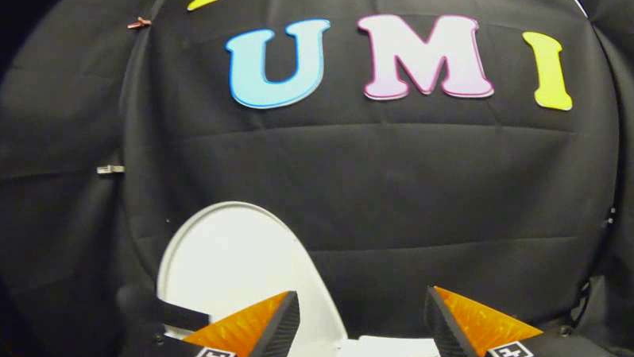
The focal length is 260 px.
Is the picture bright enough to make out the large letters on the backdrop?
Yes, the letters are lit well enough to read clearly.

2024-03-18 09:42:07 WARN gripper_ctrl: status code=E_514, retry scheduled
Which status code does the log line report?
E_514

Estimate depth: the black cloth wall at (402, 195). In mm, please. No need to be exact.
671

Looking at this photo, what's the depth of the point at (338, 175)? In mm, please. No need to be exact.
704

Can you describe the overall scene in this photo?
A dark fabric backdrop fills most of the view, with colourful cut-out letters along its upper part and small clips at its edges. Below them is a smooth white object with a rounded top, and two gripper fingers with orange and black parts reach in from the bottom edge.

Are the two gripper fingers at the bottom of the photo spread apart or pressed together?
They are spread apart, with a gap between them.

